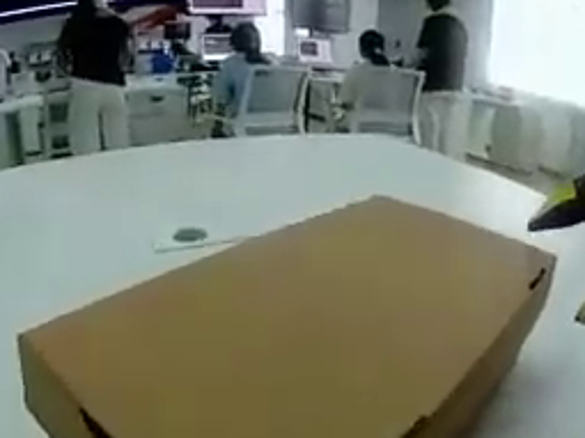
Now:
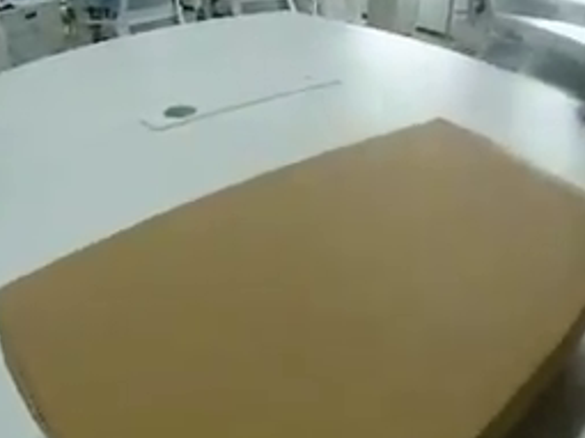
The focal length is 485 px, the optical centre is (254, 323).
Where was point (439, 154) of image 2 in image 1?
[334, 348]
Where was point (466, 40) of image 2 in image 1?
hidden
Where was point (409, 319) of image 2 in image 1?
out of view
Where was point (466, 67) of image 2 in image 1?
hidden
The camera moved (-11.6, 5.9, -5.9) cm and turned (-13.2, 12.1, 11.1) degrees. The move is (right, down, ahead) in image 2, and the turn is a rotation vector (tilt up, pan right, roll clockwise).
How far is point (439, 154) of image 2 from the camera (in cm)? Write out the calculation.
Same point in image 1: (334, 348)
Lens distortion: too large to triangulate
Estimated depth ≈ 24.7 cm
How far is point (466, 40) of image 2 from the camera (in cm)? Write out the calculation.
Same point in image 1: hidden, so can't triangulate
Estimated depth ≈ 367.2 cm
